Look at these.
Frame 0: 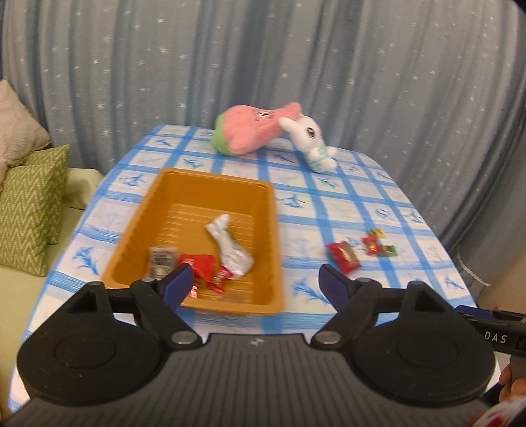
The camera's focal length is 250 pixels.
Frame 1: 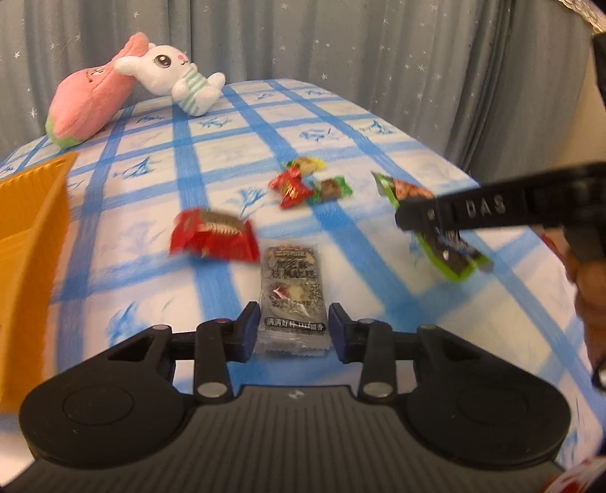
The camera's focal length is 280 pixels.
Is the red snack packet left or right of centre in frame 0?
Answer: Right
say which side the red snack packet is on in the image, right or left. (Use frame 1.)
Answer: Left
